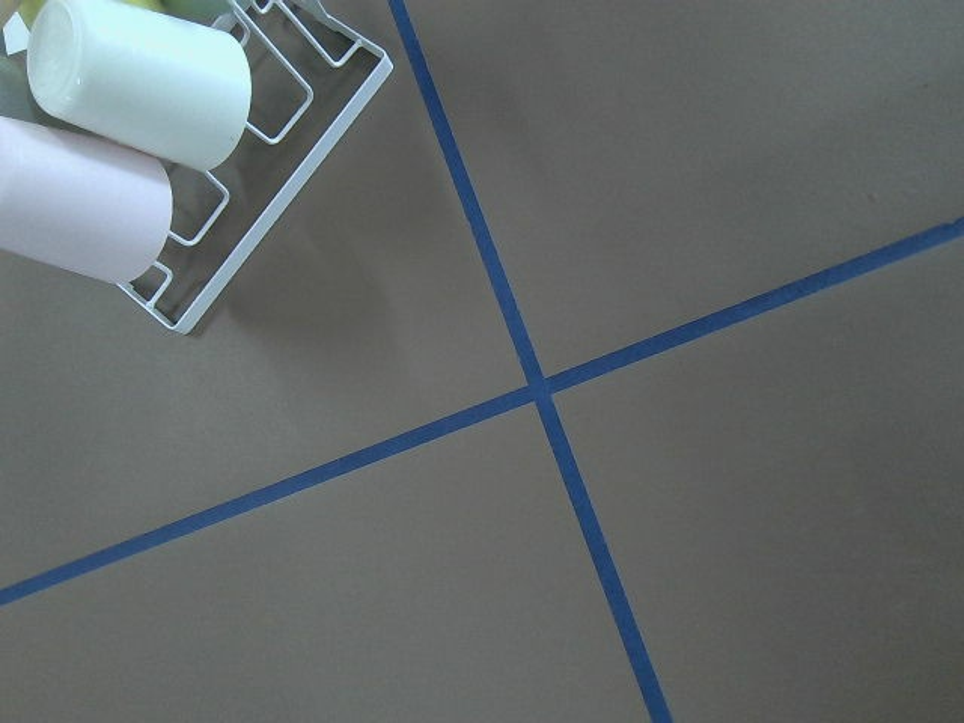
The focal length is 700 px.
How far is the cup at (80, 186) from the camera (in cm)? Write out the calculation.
Actual size ≈ 6.6 cm
Endpoints: (61, 266), (93, 138)
Size in the image = √((93 - 61)² + (266 - 138)²) = 132 px
Depth = focal length × actual size / size in the image = 700 × 6.6 / 132 = 35.0 cm
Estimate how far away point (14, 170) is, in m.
0.31
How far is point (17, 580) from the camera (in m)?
0.45
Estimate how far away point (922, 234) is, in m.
0.37
